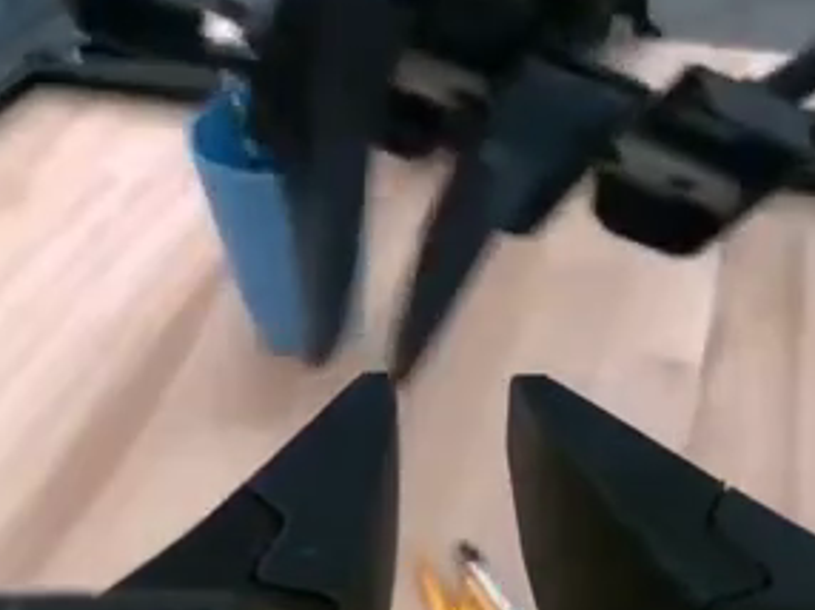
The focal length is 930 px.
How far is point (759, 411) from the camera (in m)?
0.434
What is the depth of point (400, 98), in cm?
22.9
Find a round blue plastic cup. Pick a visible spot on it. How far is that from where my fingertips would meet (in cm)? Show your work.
Where the fingertips would meet: at (457, 423), depth ≈ 11.0 cm
Round blue plastic cup: at (240, 183), depth ≈ 40.3 cm
Ahead = object depth - fingertip depth = 40.3 - 11.0 = 29.3 cm
Right of the fingertips ≈ -6.8 cm
Down from the fingertips ≈ -5.3 cm
Total distance = √(ahead² + right² + down²) = √(29.3² + (-6.8)² + (-5.3)²) = 30.5 cm
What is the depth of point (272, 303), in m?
0.460
